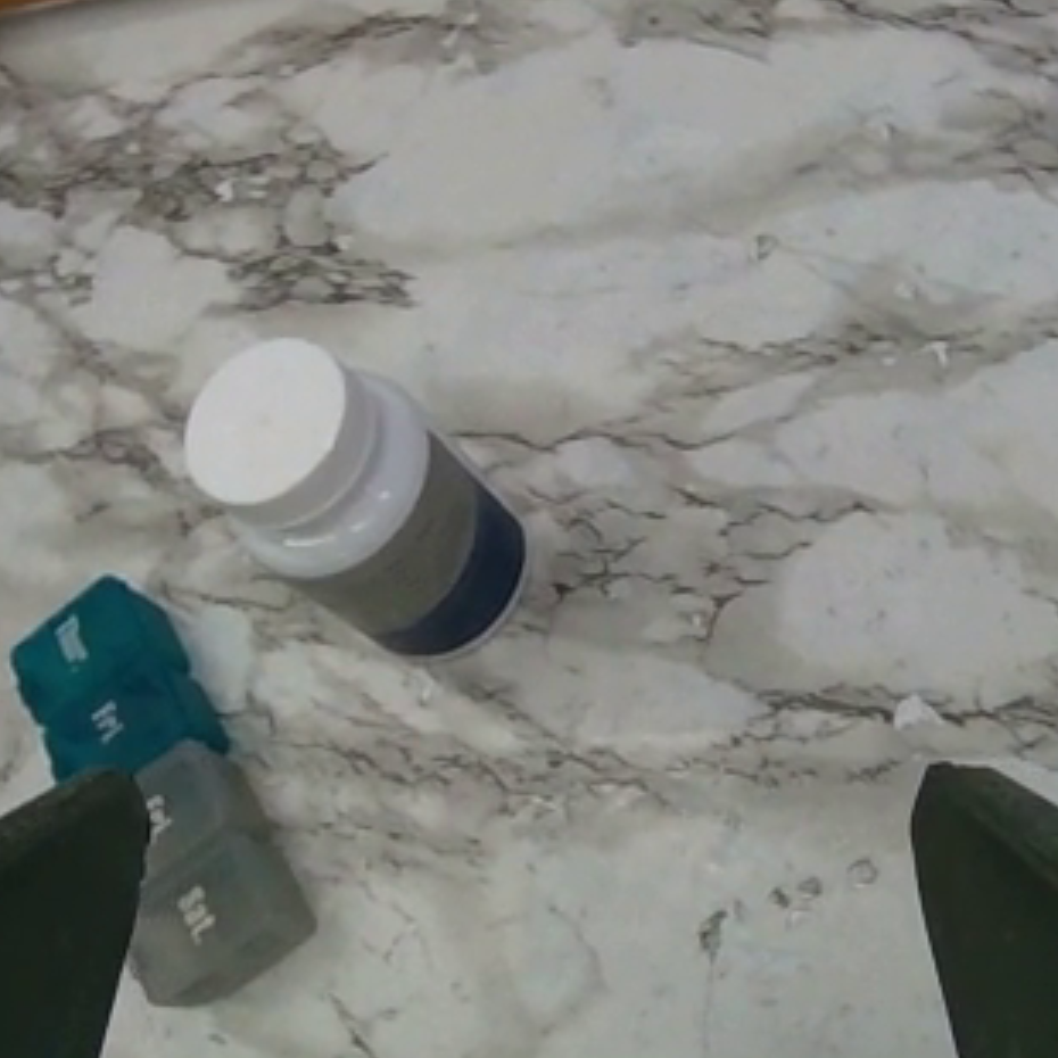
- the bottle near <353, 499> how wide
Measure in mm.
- ~45 millimeters
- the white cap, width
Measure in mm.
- ~37 millimeters
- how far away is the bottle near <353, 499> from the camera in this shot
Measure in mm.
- ~280 millimeters
